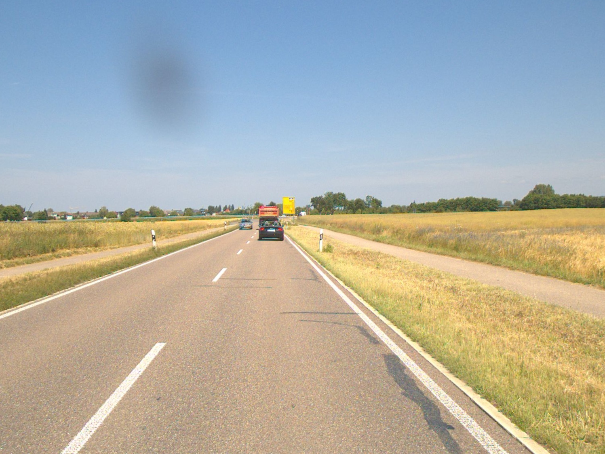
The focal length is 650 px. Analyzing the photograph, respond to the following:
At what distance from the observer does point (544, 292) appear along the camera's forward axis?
14755mm

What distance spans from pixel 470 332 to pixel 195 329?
3675mm

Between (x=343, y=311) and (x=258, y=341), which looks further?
(x=343, y=311)

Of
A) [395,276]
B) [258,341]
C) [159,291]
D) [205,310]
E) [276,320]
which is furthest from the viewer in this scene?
[395,276]

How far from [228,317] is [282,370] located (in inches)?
142

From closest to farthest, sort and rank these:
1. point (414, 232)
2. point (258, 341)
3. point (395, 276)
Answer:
point (258, 341) < point (395, 276) < point (414, 232)

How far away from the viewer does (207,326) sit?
30.2ft

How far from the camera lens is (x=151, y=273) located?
59.2 feet

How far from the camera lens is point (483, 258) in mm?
25270

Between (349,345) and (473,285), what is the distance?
25.5ft

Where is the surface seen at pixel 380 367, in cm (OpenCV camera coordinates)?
(81, 138, 680)

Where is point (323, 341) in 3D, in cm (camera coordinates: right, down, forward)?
(26, 136, 820)

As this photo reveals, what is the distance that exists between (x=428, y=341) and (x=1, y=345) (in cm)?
519

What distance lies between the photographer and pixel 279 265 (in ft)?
70.2

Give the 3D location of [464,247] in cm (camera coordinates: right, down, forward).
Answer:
(746, 90, 3024)

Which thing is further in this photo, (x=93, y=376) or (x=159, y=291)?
(x=159, y=291)

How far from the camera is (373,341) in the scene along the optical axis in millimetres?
8492

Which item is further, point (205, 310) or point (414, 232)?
point (414, 232)

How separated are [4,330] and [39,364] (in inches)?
95.0

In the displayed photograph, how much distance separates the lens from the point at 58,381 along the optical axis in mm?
6156

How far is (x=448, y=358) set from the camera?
7.16 m

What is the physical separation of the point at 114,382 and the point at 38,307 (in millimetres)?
5615

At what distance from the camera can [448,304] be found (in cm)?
1188
